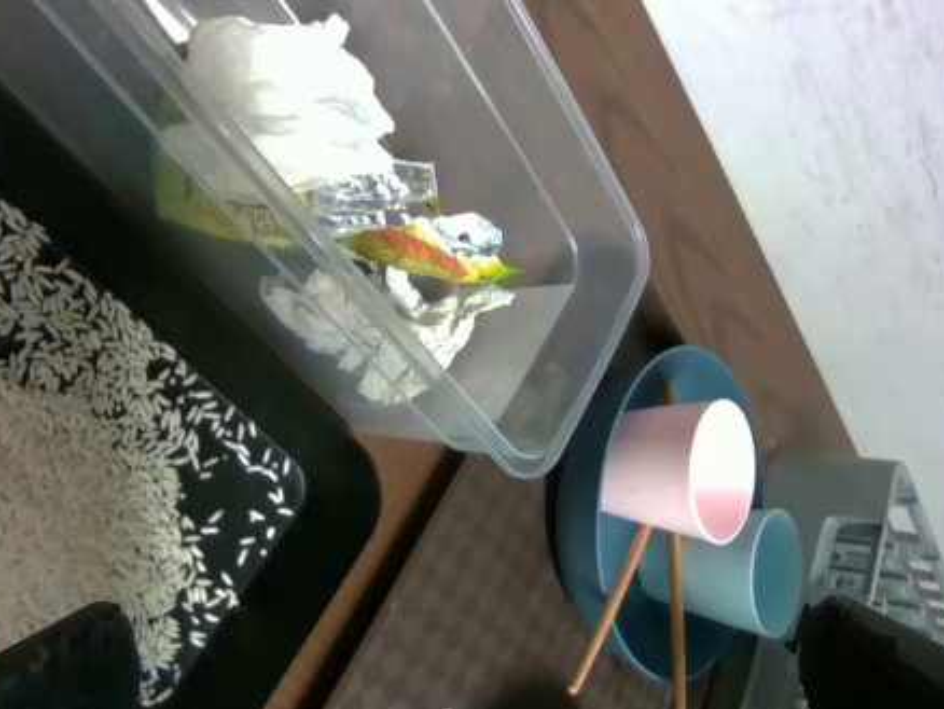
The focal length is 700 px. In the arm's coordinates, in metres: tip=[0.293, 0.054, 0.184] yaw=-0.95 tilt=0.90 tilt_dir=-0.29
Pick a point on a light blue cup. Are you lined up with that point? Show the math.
Light blue cup: at (742, 578)
Where the gripper would land if lowered straight down: (53, 508)
Gap right in the image ≈ 0.326 m
Gap up in the image ≈ -0.057 m
Image right, in the arm's axes = (cos(yaw), sin(yaw)) = (cos(-0.95), sin(-0.95)) = (0.582, -0.813)
Image up, in the arm's axes = (-sin(yaw), cos(yaw)) = (0.813, 0.582)
Move = gap right × image right + gap up × image up = 0.326 × (0.582, -0.813) + (-0.057) × (0.813, 0.582) = (0.143, -0.298) m
New position = tip + move = (0.293, 0.054) + (0.143, -0.298) = (0.436, -0.244) m
Distance to move = √(0.143² + (-0.298)²) = 0.331 m
Lined up (within 0.02 m)? 0.331 ≥ 0.02, so no
